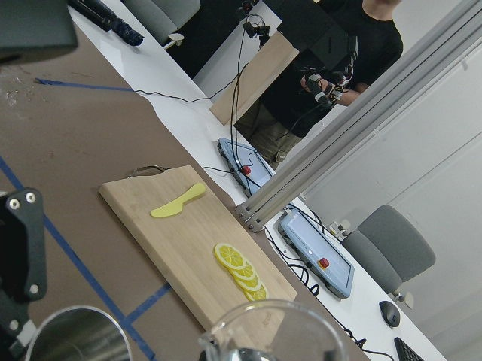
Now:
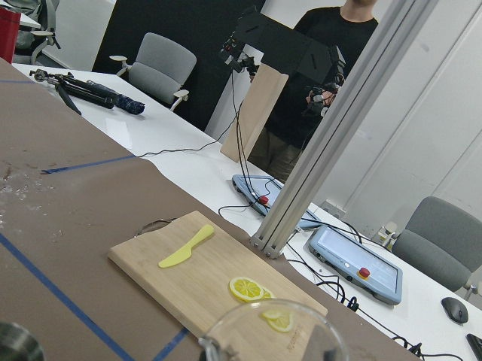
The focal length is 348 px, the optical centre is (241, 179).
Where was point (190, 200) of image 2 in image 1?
[184, 153]
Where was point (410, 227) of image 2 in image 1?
[361, 228]
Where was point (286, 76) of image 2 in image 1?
[297, 51]
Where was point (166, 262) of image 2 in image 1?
[157, 212]
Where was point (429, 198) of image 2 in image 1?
[386, 207]
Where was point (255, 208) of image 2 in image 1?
[235, 176]
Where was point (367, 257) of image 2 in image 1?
[328, 249]
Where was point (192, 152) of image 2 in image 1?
[183, 102]
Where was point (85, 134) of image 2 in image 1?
[84, 51]
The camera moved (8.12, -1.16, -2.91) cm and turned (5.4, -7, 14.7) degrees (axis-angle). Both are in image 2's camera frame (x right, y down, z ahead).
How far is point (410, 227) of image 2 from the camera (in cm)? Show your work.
Same point in image 1: (361, 228)
Lens distortion: small
With the camera's turn undone = (361, 228) rotated by (-5.4, 7, -14.7) degrees = (426, 225)
Disparity in x = 426 - 410 = 16 px
Pixels from centre = 426 - 241 = 185 px
Depth = (focal length * move right - pixels from centre * move ahead) / disparity = (348 * 8.12 - 185 * (-2.91)) / 16 = (2825.76 - (-538.35)) / 16 = 3364.11 / 16 = 210.3 cm
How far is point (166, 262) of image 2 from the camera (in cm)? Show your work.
Same point in image 1: (157, 212)
Lens distortion: small
With the camera's turn undone = (157, 212) rotated by (-5.4, 7, -14.7) degrees = (215, 259)
Disparity in x = 215 - 166 = 49 px
Pixels from centre = 215 - 241 = -26 px
Depth = (focal length * move right - pixels from centre * move ahead) / disparity = (348 * 8.12 - (-26) * (-2.91)) / 49 = (2825.76 - 75.66) / 49 = 2750.1 / 49 = 56.1 cm
